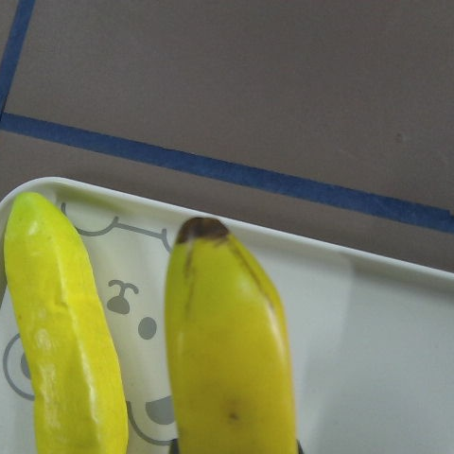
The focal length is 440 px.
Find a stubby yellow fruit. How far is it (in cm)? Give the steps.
Position in the image: (68, 347)
Edges: (20, 332), (104, 317)
Size in pixels = sqrt((104 - 20)^2 + (332 - 317)^2) = 85 px
True size ≈ 3.6 cm
Depth = focal length * true size / size in pixels = 440 * 3.6 / 85 = 18.6 cm
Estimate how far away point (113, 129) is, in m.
0.227
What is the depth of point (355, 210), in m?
0.202
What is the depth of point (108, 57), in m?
0.231
